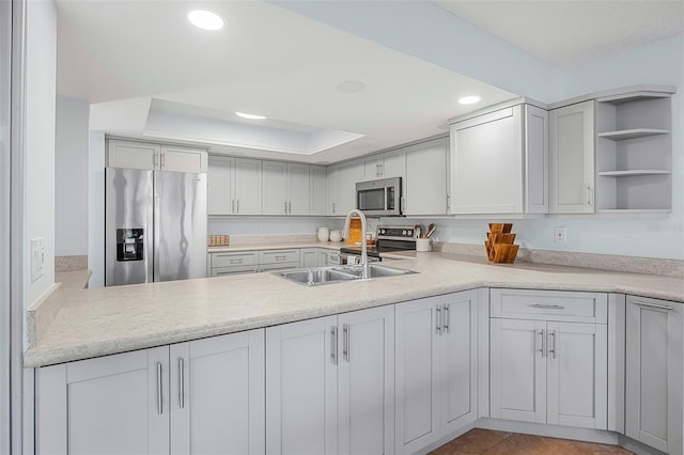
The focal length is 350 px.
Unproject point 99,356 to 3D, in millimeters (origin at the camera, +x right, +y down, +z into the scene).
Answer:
(-724, 385, 1052)

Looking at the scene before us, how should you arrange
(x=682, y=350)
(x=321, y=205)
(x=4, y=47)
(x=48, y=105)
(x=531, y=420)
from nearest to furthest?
1. (x=4, y=47)
2. (x=48, y=105)
3. (x=682, y=350)
4. (x=531, y=420)
5. (x=321, y=205)

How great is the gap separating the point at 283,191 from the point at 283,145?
2.26ft

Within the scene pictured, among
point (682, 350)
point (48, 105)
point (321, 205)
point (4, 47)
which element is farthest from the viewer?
point (321, 205)

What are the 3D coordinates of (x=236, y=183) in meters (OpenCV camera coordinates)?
(-1.29, -0.54, 4.30)

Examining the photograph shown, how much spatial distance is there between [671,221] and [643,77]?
0.95 m

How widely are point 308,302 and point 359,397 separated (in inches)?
19.8

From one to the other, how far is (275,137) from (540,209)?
290 centimetres

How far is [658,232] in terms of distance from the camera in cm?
216

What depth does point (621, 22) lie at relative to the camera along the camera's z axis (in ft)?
6.59

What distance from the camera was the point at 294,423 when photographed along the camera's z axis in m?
1.40

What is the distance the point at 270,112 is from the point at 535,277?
212 centimetres

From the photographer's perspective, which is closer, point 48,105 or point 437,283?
point 48,105

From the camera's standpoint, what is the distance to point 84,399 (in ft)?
3.41

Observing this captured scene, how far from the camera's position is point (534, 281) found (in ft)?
6.50

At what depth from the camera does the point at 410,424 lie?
1.73 metres

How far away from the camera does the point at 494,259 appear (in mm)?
2730

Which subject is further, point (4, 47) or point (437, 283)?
point (437, 283)

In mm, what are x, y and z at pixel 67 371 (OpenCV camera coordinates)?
(-792, 415, 1016)

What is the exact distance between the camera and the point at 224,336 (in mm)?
1248

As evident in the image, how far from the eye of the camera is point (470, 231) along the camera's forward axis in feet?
10.8

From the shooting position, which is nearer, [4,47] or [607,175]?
[4,47]

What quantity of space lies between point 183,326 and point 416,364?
113 centimetres
